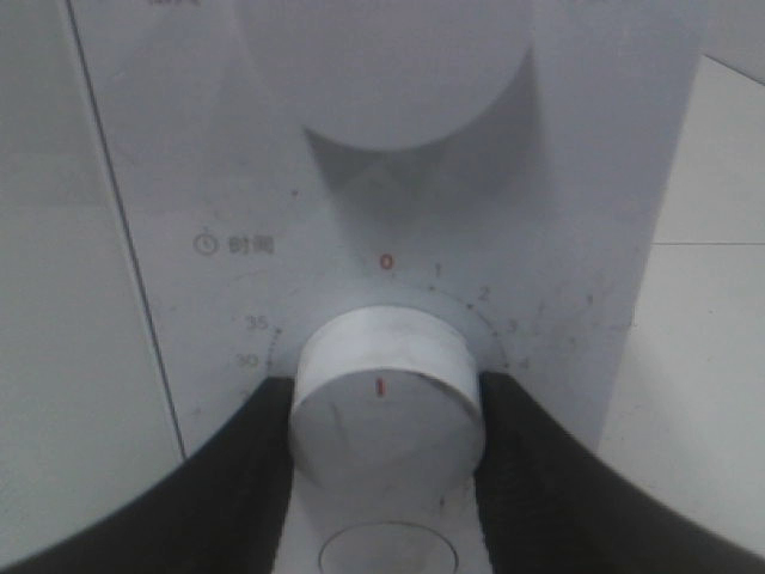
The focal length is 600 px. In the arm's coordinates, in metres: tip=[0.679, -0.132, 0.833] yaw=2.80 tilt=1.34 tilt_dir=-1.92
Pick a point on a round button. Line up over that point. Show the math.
Round button: at (389, 556)
Spot straight below the gripper: (383, 421)
Gap right in the picture: about 0.003 m
Gap up in the picture: about 0.003 m
Picture right, in the arm's axes = (cos(yaw), sin(yaw)) = (cos(2.80), sin(2.80)) = (-0.942, 0.335)
Picture up, in the arm's axes = (-sin(yaw), cos(yaw)) = (-0.335, -0.942)
Move = gap right * picture right + gap up * picture up = 0.003 * (-0.942, 0.335) + 0.003 * (-0.335, -0.942) = (-0.004, -0.002) m
Goal = tip + move = (0.679, -0.132) + (-0.004, -0.002) = (0.675, -0.134) m
Length of the move = sqrt((-0.004)^2 + (-0.002)^2) = 0.004 m
Lined up before the move (within 0.02 m)? 0.004 < 0.02, so yes
